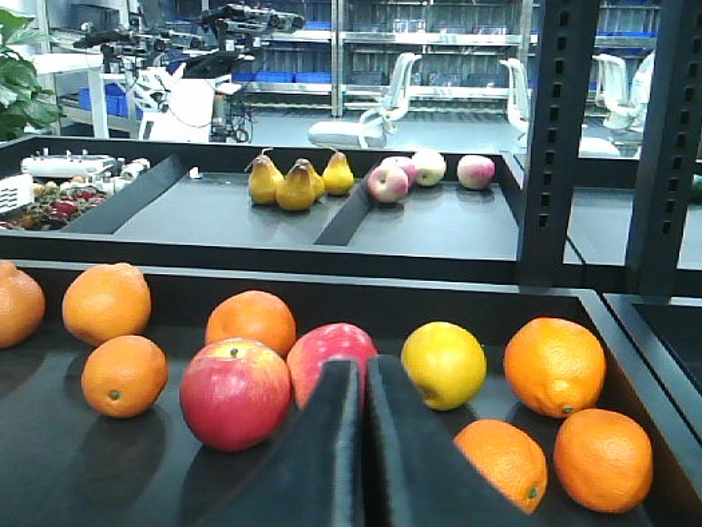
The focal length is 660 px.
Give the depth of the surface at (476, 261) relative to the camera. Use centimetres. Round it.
87

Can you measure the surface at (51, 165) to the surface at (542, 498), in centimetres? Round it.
124

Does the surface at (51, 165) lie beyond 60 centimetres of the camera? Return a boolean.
true

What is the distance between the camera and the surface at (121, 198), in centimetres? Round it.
124

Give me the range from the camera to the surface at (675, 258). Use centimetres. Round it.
76

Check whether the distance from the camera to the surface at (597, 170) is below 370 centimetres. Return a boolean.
true

